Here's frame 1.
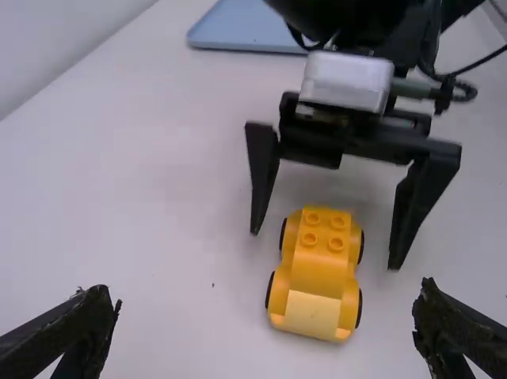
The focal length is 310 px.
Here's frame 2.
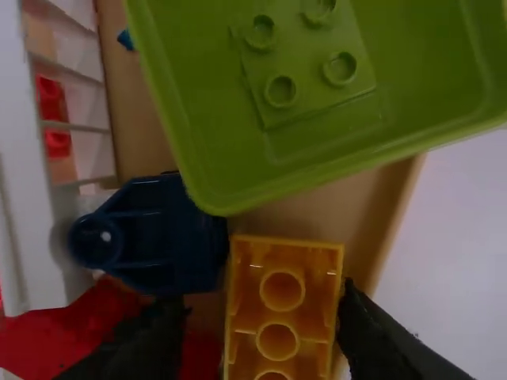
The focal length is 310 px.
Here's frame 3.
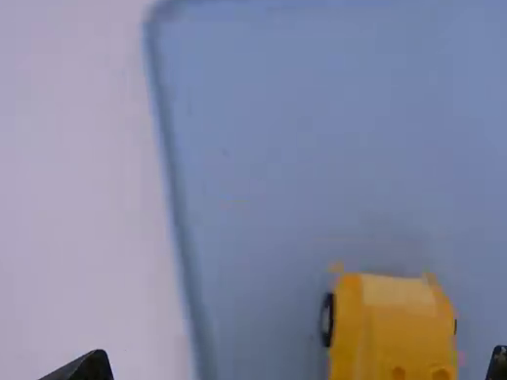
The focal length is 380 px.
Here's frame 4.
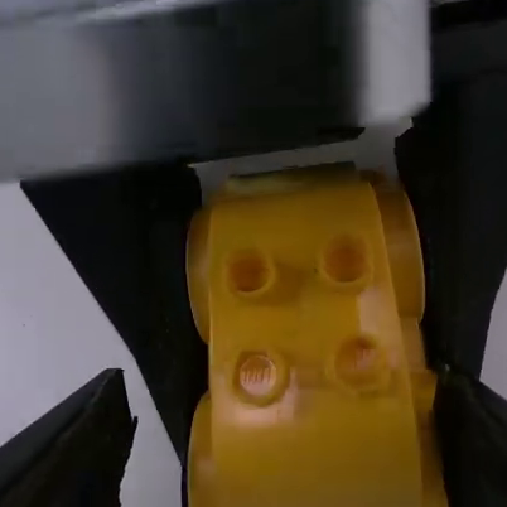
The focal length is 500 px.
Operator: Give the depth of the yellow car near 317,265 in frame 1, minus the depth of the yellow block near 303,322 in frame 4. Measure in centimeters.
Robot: 9.8 cm
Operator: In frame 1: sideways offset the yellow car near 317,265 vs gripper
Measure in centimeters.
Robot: 3.4 cm right
